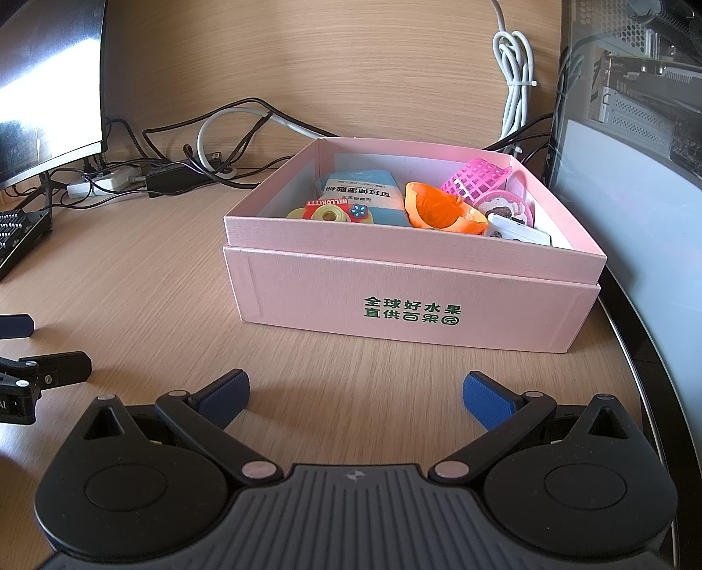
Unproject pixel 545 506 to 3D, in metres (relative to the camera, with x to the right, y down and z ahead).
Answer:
(0.033, 0.037, 0.041)

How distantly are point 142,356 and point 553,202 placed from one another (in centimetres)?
29.4

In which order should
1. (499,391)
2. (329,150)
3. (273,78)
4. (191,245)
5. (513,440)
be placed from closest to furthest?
(513,440), (499,391), (191,245), (329,150), (273,78)

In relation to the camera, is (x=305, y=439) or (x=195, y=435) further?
(x=305, y=439)

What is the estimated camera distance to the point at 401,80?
0.339 m

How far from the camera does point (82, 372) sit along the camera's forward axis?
0.146m

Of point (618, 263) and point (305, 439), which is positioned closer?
point (305, 439)

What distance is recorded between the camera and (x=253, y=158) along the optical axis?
17.16 inches

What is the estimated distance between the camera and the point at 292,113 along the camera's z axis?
1.277 ft

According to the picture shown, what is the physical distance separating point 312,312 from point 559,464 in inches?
5.85

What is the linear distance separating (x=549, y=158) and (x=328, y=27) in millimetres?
308

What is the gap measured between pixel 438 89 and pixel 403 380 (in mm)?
352

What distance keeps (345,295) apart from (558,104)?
304 millimetres

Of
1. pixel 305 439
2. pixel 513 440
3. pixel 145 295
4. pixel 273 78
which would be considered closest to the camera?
pixel 513 440

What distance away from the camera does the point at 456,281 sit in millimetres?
154

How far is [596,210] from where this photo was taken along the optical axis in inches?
8.09

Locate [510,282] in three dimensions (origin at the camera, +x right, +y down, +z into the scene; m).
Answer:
(0.076, -0.007, 0.148)

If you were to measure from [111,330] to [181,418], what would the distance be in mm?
173

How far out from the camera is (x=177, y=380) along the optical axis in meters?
0.159

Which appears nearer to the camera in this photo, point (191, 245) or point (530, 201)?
point (530, 201)

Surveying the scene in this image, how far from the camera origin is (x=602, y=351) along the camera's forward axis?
17.0 cm

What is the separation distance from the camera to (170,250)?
0.269m

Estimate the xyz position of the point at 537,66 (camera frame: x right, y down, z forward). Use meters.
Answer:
(0.223, -0.279, 0.280)
